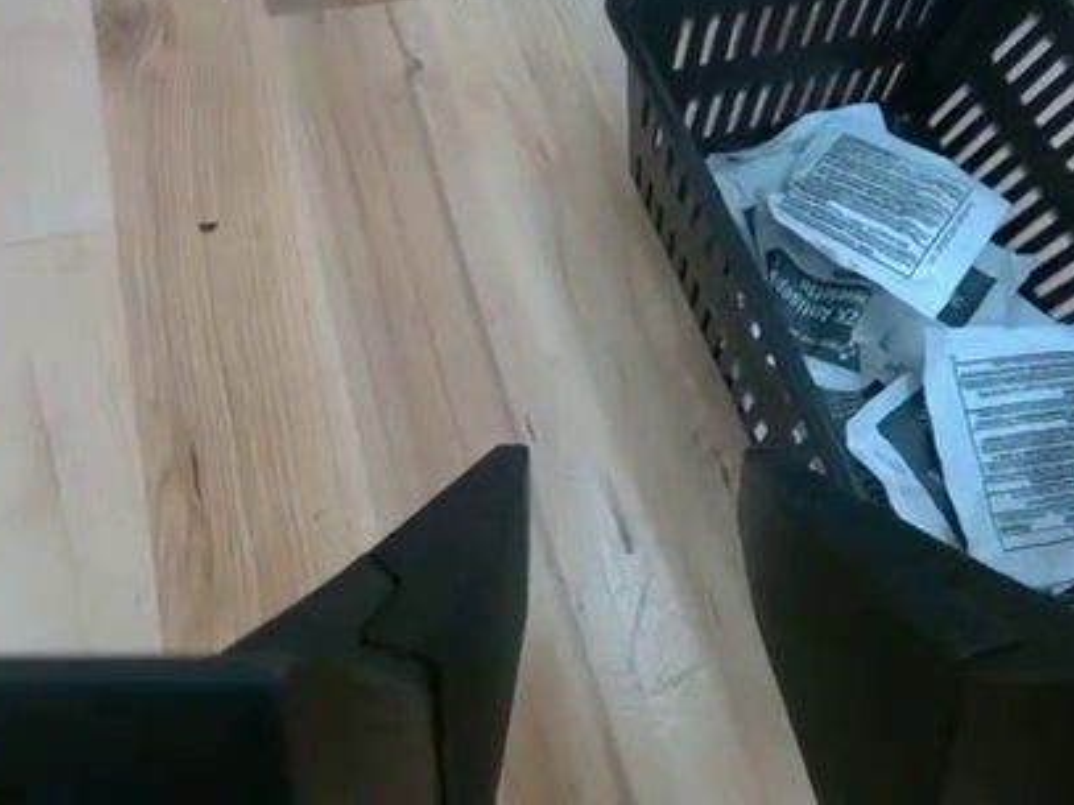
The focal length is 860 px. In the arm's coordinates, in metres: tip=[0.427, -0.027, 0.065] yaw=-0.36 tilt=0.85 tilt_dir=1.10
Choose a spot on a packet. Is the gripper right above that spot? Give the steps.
Packet: pixel (1067, 513)
Going straight down, the gripper lands at: (563, 591)
Gap right in the image ≈ 0.103 m
Gap up in the image ≈ 0.015 m
Image right, in the arm's axes = (cos(yaw), sin(yaw)) = (cos(-0.36), sin(-0.36)) = (0.936, -0.352)
Image up, in the arm's axes = (-sin(yaw), cos(yaw)) = (0.352, 0.936)
Move = gap right × image right + gap up × image up = 0.103 × (0.936, -0.352) + 0.015 × (0.352, 0.936) = (0.102, -0.022) m
New position = tip + move = (0.427, -0.027) + (0.102, -0.022) = (0.529, -0.049) m
Distance to move = √(0.102² + (-0.022)²) = 0.104 m
Lined up (within 0.02 m)? 0.104 ≥ 0.02, so no
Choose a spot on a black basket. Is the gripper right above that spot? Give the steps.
Black basket: pixel (943, 30)
Going straight down, the gripper lands at: (563, 591)
Gap right in the image ≈ 0.093 m
Gap up in the image ≈ 0.136 m
Image right, in the arm's axes = (cos(yaw), sin(yaw)) = (cos(-0.36), sin(-0.36)) = (0.936, -0.352)
Image up, in the arm's axes = (-sin(yaw), cos(yaw)) = (0.352, 0.936)
Move = gap right × image right + gap up × image up = 0.093 × (0.936, -0.352) + 0.136 × (0.352, 0.936) = (0.135, 0.095) m
New position = tip + move = (0.427, -0.027) + (0.135, 0.095) = (0.562, 0.068) m
Distance to move = √(0.135² + 0.095²) = 0.165 m
Lined up (within 0.02 m)? 0.165 ≥ 0.02, so no
